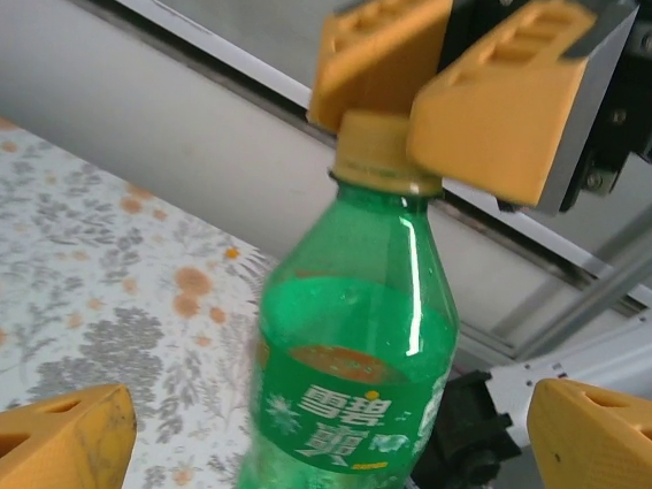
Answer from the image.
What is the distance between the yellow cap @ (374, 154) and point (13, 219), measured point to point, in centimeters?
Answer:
51.9
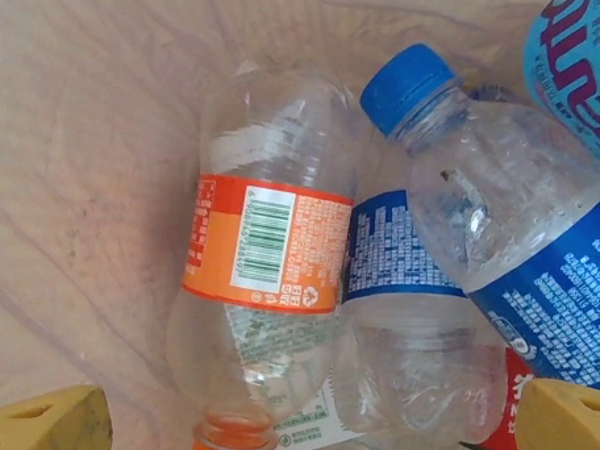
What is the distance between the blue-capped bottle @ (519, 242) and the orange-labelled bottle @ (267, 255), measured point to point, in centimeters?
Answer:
7.5
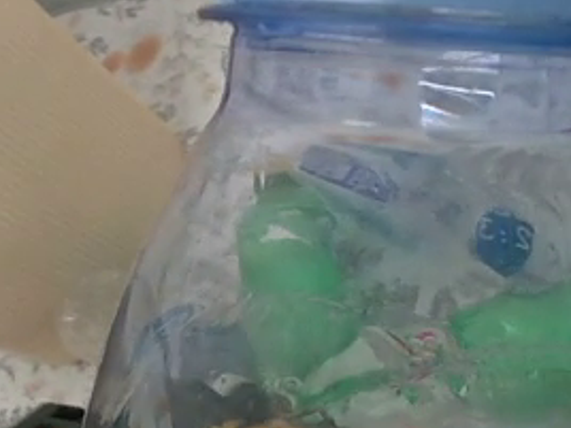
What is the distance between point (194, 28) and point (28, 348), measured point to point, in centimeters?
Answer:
29.4
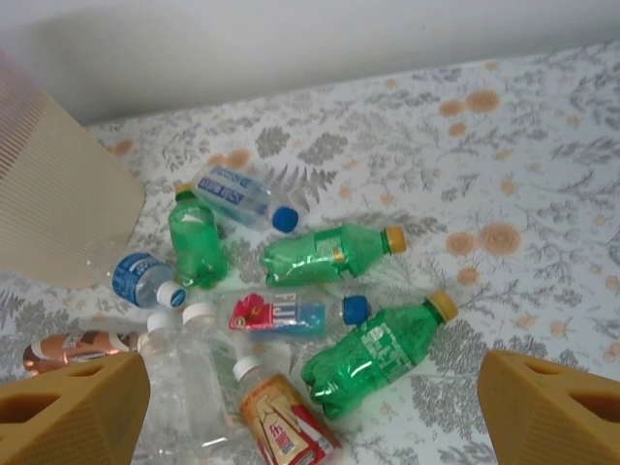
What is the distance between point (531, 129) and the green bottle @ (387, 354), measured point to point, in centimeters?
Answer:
33.1
